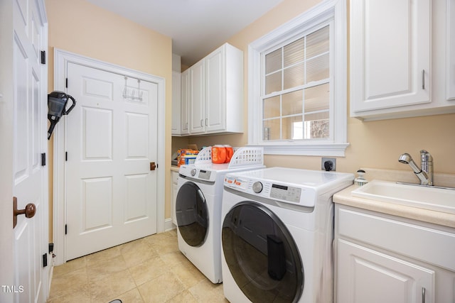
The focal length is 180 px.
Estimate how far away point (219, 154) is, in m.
2.092
